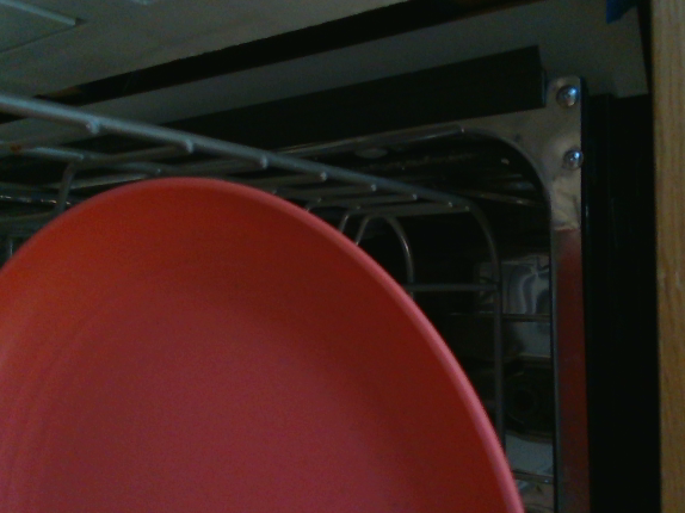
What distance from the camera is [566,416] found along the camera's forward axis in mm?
309

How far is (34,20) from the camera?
339 millimetres

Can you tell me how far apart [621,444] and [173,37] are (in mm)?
277

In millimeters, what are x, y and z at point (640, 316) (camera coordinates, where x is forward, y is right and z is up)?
(307, 125, -25)

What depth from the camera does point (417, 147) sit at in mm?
360

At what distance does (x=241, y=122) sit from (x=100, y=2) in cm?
10.8

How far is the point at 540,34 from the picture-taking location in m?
0.303

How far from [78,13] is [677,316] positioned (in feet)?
0.915

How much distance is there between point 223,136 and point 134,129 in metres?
0.212

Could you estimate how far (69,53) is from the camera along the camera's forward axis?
15.01 inches

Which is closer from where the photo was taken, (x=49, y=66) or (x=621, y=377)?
(x=621, y=377)

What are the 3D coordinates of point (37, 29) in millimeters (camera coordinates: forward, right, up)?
(349, -146, 109)

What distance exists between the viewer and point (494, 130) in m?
0.318

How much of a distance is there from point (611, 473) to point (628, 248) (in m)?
0.094

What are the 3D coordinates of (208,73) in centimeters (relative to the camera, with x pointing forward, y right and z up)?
(42.5, -7.9, 10.8)

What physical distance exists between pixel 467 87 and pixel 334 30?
0.080 meters

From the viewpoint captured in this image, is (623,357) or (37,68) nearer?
(623,357)

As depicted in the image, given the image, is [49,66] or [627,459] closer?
[627,459]

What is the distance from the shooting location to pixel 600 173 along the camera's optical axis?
303mm

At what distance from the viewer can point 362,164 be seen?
0.392 m

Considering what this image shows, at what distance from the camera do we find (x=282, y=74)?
1.292ft
